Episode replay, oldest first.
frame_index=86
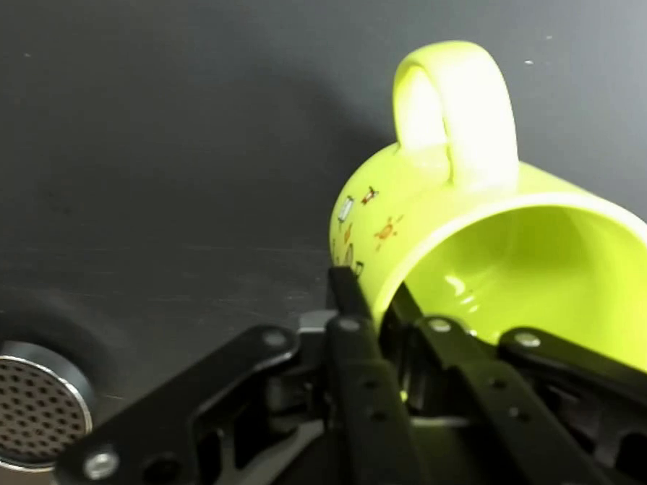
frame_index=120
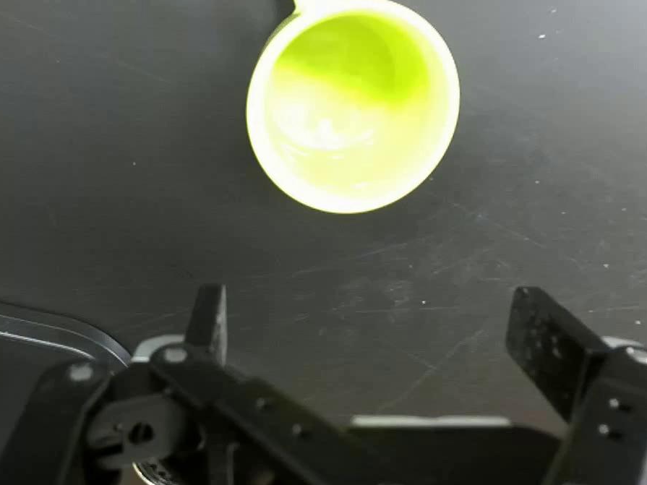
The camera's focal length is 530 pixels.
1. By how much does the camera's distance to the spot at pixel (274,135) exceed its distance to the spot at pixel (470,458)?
Approx. 8.5 in
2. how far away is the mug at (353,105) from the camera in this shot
Approx. 12.1 in
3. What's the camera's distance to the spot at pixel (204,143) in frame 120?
Approx. 12.2 in
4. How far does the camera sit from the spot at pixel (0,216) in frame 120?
Approx. 12.5 in
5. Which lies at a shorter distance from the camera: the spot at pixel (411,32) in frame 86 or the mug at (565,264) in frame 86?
The mug at (565,264) in frame 86
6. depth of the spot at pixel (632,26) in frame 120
Approx. 12.0 in
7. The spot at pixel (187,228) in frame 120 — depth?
Approx. 13.1 in
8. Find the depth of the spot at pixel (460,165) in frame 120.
Approx. 13.1 in
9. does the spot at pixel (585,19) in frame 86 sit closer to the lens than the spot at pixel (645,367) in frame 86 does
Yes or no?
No
